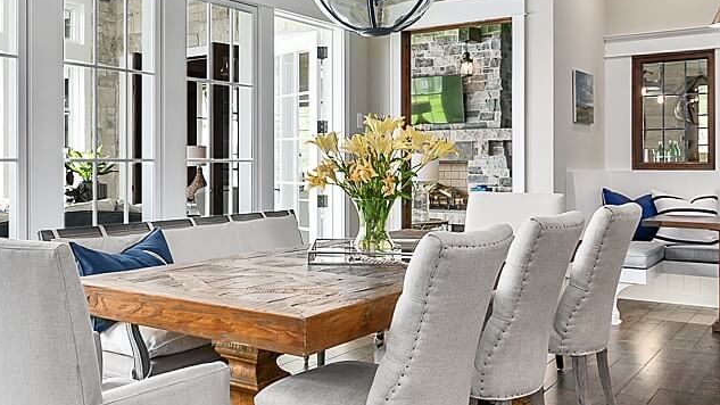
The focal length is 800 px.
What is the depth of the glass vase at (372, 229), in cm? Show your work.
Opposite edges: (373, 198), (374, 253)
Real size ≈ 20.6 cm
Size in the image = √((374 − 373)² + (253 − 198)²) = 55 px
Depth = focal length × real size / size in the image = 800 × 20.6 / 55 = 299.6 cm
